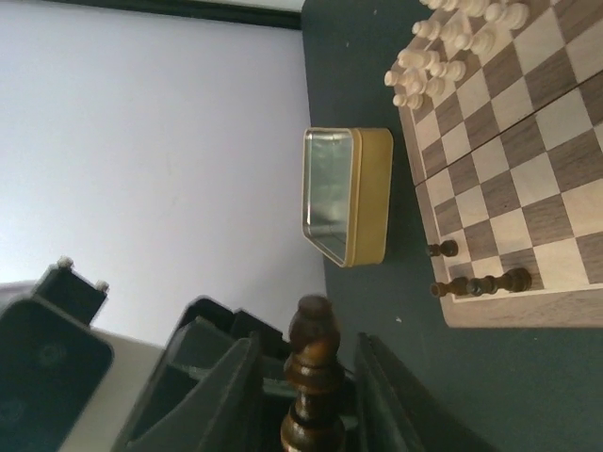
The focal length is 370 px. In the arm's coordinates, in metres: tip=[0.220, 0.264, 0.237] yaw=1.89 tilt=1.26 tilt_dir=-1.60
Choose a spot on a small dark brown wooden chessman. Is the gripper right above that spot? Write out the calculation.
Small dark brown wooden chessman: at (313, 426)
Spot straight below the gripper: (308, 355)
Gap right in the picture ≈ 0.006 m
Gap up in the picture ≈ -0.016 m
Picture right, in the arm's axes = (cos(yaw), sin(yaw)) = (cos(1.89), sin(1.89)) = (-0.314, 0.949)
Picture up, in the arm's axes = (-sin(yaw), cos(yaw)) = (-0.949, -0.314)
Move = gap right · picture right + gap up · picture up = 0.006 · (-0.314, 0.949) + (-0.016) · (-0.949, -0.314) = (0.013, 0.011) m
Target = tip + move = (0.220, 0.264) + (0.013, 0.011) = (0.233, 0.275) m
Length of the move = √(0.013² + 0.011²) = 0.017 m
Lined up (within 0.02 m)? 0.017 < 0.02, so yes
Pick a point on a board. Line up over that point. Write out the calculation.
Board: at (505, 154)
Spot straight below the gripper: (308, 355)
Gap right in the picture ≈ -0.132 m, after correcting for the viewing angle (in raw pixels, the point is right of the landing spot)
Gap up in the picture ≈ 0.064 m
Picture right, in the arm's axes = (cos(yaw), sin(yaw)) = (cos(1.89), sin(1.89)) = (-0.314, 0.949)
Picture up, in the arm's axes = (-sin(yaw), cos(yaw)) = (-0.949, -0.314)
Move = gap right · picture right + gap up · picture up = -0.132 · (-0.314, 0.949) + 0.064 · (-0.949, -0.314) = (-0.019, -0.145) m
Target = tip + move = (0.220, 0.264) + (-0.019, -0.145) = (0.201, 0.119) m
Length of the move = √((-0.019)² + (-0.145)²) = 0.146 m
Already lined up (within 0.02 m)? 0.146 ≥ 0.02, so no
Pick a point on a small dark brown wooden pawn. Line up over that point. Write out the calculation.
Small dark brown wooden pawn: at (447, 249)
Spot straight below the gripper: (308, 355)
Gap right in the picture ≈ -0.181 m, after correcting for the viewing angle (in raw pixels, the point is right of the landing spot)
Gap up in the picture ≈ -0.016 m, after correcting for the viewing angle (in raw pixels, the point is above the landing spot)
Picture right, in the arm's axes = (cos(yaw), sin(yaw)) = (cos(1.89), sin(1.89)) = (-0.314, 0.949)
Picture up, in the arm's axes = (-sin(yaw), cos(yaw)) = (-0.949, -0.314)
Move = gap right · picture right + gap up · picture up = -0.181 · (-0.314, 0.949) + (-0.016) · (-0.949, -0.314) = (0.072, -0.167) m
Target = tip + move = (0.220, 0.264) + (0.072, -0.167) = (0.292, 0.097) m
Length of the move = √(0.072² + (-0.167)²) = 0.182 m
Already lined up (within 0.02 m)? 0.182 ≥ 0.02, so no
